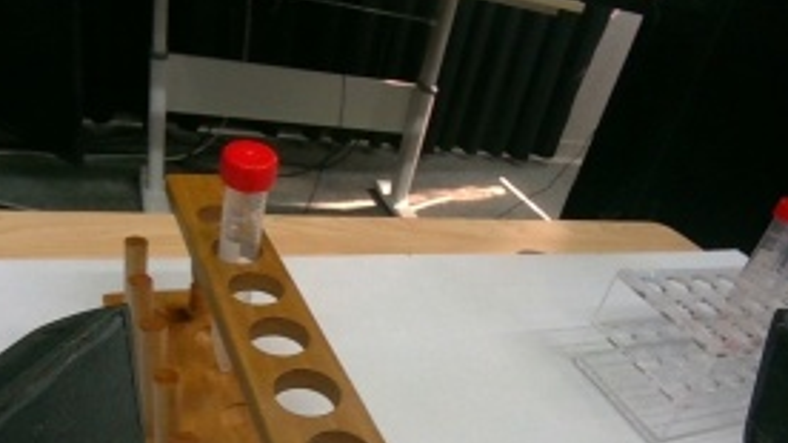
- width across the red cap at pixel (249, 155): 0.8 inches.
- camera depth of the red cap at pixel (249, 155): 9.3 inches.
